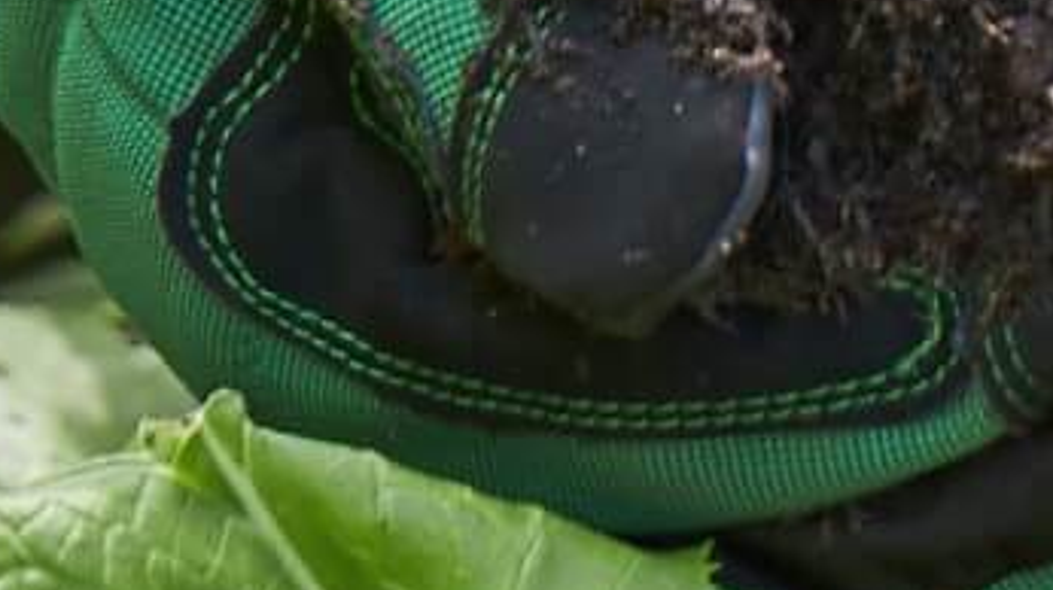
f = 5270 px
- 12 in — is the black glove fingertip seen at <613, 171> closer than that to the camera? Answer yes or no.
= No.
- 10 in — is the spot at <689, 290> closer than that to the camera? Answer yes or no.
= No.
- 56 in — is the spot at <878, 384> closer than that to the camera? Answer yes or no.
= Yes.
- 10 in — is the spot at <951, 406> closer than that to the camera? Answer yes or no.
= No.
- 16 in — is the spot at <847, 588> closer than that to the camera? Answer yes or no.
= No.
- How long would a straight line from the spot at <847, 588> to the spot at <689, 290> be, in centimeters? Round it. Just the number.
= 5
